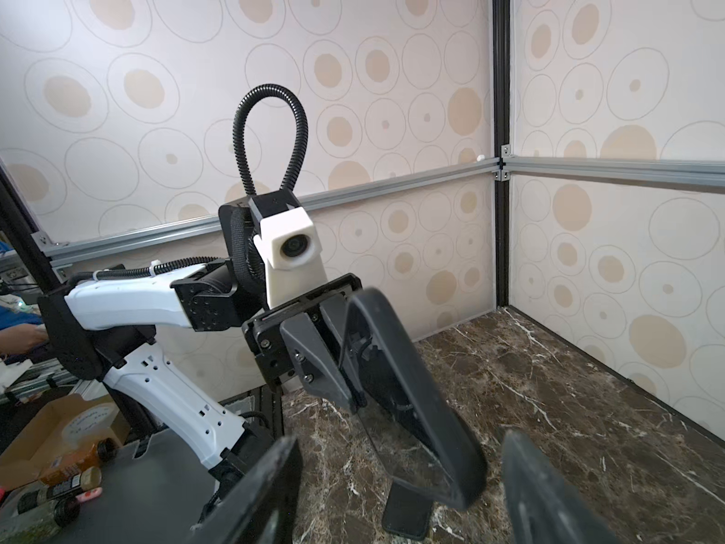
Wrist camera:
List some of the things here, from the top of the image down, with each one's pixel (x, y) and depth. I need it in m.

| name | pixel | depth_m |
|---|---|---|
| plastic bottle | [63, 468] | 0.619 |
| plastic bottle | [90, 478] | 0.604 |
| black rectangular object | [406, 513] | 0.497 |

